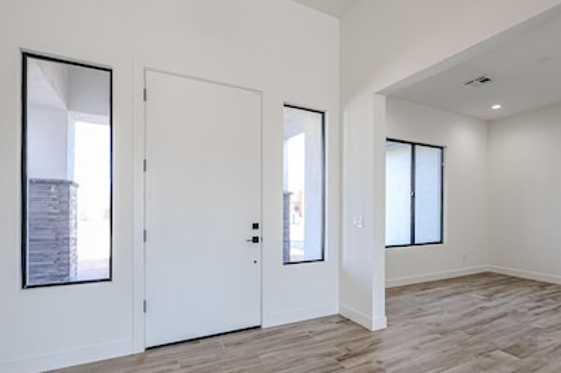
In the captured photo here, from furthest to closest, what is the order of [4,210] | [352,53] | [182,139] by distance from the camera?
[352,53] → [182,139] → [4,210]

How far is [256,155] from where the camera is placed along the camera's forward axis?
3.40 m

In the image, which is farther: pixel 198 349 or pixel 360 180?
pixel 360 180

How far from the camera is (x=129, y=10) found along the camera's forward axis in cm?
305

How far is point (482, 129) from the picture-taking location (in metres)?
6.18

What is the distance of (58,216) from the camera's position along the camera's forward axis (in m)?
2.77

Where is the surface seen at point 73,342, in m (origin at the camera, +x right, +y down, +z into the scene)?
(-1.63, 1.27, 2.63)

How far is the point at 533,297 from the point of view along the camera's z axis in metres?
4.12

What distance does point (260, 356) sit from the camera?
8.66 ft

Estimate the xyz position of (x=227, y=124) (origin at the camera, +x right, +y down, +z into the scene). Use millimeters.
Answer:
(-482, -591, 3308)

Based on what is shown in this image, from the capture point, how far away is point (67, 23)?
2846 mm

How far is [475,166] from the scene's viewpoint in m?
6.04

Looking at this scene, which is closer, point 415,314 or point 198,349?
point 198,349

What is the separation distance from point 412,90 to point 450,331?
11.4 ft

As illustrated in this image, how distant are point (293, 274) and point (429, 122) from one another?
156 inches

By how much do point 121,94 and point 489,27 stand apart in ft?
9.44

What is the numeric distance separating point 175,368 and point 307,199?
2101 millimetres

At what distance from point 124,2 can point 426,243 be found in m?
5.37

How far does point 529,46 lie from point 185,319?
15.0ft

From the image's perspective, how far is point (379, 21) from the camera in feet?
10.8

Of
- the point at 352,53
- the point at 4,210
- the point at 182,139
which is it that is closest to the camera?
the point at 4,210

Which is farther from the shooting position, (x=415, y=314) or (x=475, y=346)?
(x=415, y=314)

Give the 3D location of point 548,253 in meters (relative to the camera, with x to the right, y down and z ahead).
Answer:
(4.72, 1.17, 4.98)
